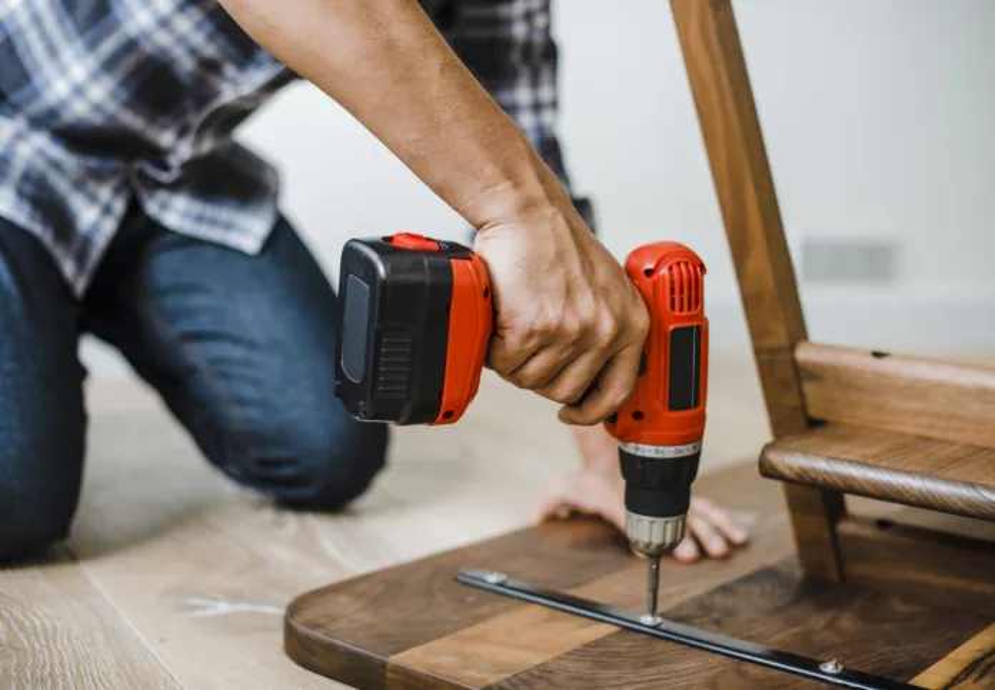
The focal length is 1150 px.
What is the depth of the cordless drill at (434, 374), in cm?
85.5
